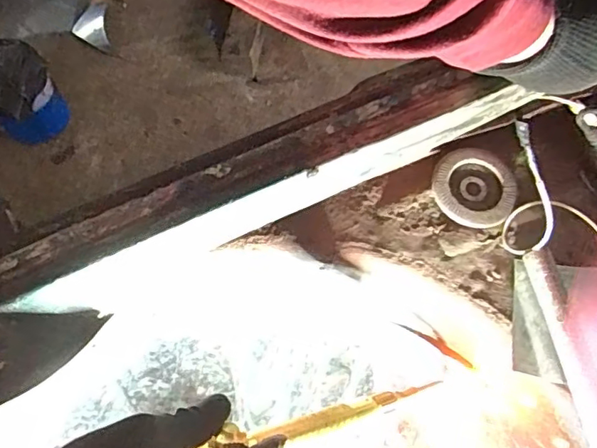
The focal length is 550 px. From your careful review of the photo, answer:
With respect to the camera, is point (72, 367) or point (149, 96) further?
point (149, 96)

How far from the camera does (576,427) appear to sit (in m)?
0.49

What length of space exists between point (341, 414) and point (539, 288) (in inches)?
8.67

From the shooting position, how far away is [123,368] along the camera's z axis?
59.5cm

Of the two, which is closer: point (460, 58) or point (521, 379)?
point (460, 58)

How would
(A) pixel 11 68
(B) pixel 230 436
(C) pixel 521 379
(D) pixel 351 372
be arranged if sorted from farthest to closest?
(A) pixel 11 68, (D) pixel 351 372, (C) pixel 521 379, (B) pixel 230 436

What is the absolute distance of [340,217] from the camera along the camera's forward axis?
56.4cm

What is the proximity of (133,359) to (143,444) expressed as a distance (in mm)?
312

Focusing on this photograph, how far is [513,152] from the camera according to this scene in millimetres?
588

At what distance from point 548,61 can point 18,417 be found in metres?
0.55

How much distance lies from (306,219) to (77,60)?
138.0cm

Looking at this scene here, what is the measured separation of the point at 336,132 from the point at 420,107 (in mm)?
53

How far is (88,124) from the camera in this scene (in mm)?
1512

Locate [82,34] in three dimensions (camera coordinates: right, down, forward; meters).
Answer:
(-0.654, -0.574, 1.677)

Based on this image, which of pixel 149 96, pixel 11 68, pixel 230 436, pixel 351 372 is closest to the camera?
pixel 230 436

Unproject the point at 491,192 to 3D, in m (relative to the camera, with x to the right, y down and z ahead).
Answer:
(0.200, -0.032, 0.568)

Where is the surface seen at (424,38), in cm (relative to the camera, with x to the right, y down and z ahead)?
(6.2, -9.0, 26.9)

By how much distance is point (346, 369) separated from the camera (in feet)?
2.04

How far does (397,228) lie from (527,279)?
136 millimetres

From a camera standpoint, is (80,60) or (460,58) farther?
(80,60)

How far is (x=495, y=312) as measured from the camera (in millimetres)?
526

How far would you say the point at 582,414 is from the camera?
1.590 ft

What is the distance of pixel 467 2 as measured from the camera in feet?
0.83
